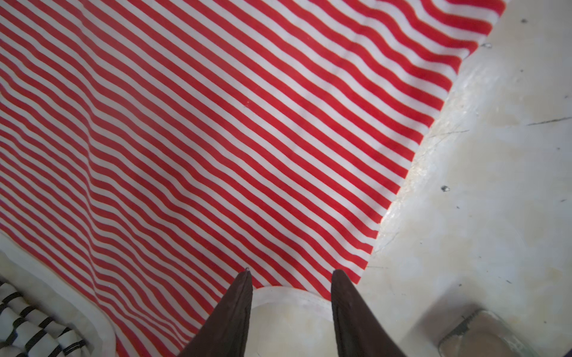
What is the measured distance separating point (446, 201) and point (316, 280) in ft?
0.309

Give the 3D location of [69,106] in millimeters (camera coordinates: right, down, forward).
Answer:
(-159, -45, 145)

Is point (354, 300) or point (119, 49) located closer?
point (354, 300)

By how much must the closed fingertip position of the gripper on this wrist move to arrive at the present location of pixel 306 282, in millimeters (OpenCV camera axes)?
(14, 20, 45)

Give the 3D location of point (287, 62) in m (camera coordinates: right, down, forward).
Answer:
(0.000, -0.062, 0.120)

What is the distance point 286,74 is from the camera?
0.398 feet

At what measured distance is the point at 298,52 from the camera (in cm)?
11.9

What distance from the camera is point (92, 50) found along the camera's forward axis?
136mm

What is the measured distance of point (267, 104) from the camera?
0.412 ft

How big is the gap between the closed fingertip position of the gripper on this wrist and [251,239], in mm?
53

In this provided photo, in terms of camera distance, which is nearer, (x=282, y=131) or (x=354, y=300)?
(x=354, y=300)

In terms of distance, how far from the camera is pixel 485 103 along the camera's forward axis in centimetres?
11.1

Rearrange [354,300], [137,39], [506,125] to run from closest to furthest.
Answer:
[354,300] → [506,125] → [137,39]

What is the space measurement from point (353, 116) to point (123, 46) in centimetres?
15.7

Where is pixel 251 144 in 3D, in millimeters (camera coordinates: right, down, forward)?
(-23, -18, 131)

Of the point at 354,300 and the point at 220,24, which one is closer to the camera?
the point at 354,300

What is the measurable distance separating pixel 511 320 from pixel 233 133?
0.208 meters

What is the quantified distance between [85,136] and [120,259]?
91mm

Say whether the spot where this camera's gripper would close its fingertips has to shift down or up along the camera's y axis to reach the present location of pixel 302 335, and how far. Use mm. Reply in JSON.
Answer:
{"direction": "down", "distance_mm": 60}

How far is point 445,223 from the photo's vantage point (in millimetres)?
122

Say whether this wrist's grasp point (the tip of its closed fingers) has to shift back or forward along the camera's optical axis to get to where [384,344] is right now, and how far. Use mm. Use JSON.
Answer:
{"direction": "back", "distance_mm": 37}

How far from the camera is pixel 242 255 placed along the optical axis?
143mm

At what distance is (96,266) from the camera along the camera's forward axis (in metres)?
0.162

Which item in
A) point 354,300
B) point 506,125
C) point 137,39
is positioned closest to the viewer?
point 354,300

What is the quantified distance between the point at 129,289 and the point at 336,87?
0.693ft

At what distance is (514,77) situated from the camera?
0.351 ft

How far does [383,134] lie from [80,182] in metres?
0.220
